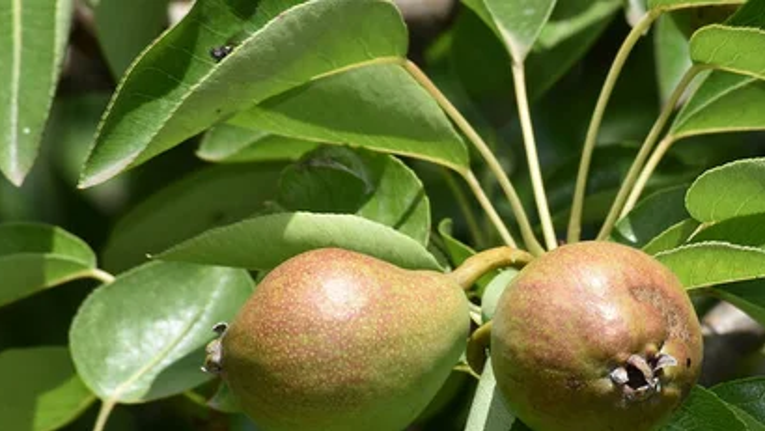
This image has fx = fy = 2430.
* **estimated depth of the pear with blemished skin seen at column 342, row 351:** 453 millimetres
